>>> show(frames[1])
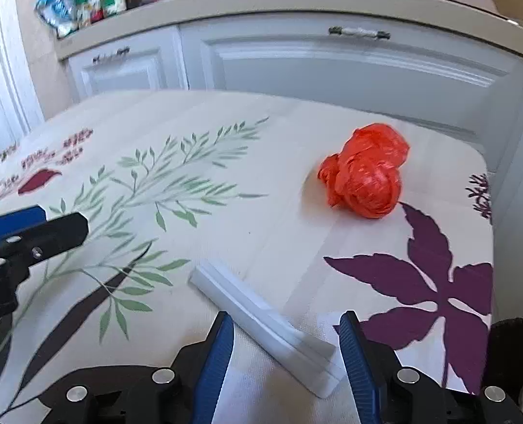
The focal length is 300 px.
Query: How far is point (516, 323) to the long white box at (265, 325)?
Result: ~370 mm.
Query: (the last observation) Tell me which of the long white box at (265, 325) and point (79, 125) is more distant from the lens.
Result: Point (79, 125).
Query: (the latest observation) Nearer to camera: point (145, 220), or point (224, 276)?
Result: Point (224, 276).
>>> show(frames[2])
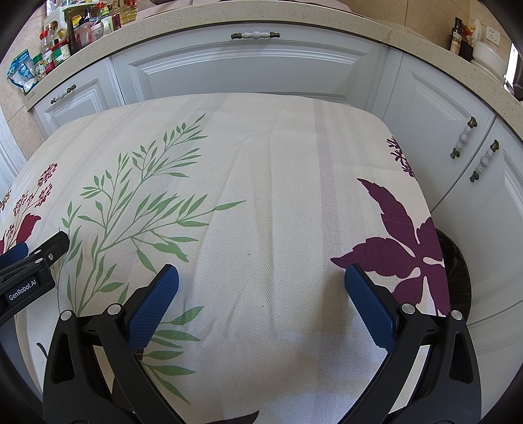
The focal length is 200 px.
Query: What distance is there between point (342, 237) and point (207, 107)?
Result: ~224 mm.
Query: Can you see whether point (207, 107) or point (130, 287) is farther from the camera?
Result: Point (207, 107).
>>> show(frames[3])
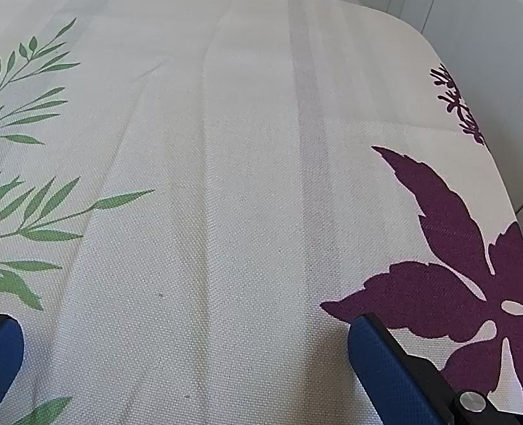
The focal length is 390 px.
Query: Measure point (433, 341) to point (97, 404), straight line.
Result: ~106 mm.
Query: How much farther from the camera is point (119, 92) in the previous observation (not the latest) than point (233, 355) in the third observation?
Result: 280 mm.
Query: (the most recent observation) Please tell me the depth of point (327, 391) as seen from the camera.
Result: ~106 mm.
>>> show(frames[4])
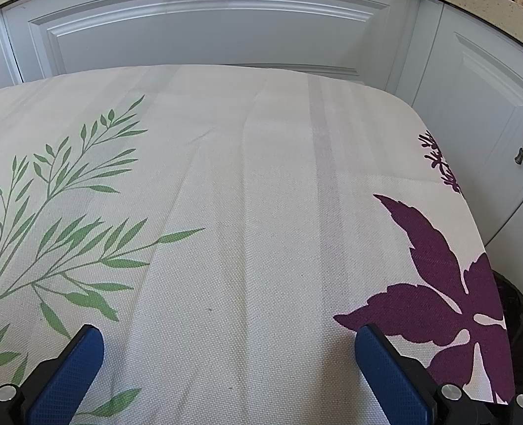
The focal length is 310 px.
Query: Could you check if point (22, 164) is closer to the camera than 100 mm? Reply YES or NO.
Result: NO.
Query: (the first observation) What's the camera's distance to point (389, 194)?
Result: ~168 mm.
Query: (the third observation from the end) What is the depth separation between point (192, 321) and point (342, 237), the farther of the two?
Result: ~31 mm.
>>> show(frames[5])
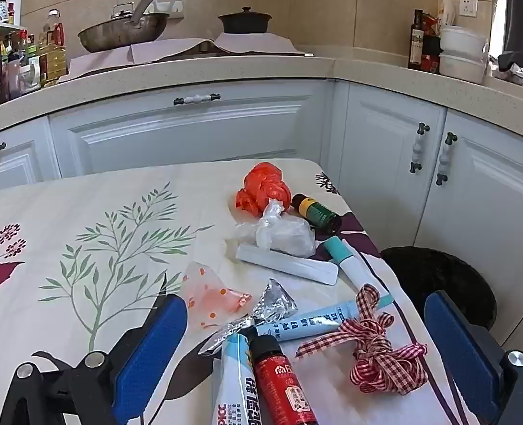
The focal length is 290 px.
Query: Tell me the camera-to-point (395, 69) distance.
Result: ~551 mm.
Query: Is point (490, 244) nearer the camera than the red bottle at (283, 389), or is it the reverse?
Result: The red bottle at (283, 389).
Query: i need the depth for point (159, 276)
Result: ~257 mm.
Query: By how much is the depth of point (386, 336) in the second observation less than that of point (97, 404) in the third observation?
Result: 33 mm.
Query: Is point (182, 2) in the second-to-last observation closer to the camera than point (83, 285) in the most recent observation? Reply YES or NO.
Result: NO.
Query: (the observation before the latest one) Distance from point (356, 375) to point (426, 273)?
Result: ~65 mm.
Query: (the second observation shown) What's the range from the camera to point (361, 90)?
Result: ~517 mm.
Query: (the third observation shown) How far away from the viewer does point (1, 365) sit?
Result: ~80 mm.
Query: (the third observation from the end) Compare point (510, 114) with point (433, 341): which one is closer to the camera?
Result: Point (433, 341).
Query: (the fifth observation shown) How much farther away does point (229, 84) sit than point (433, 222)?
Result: ~104 mm.
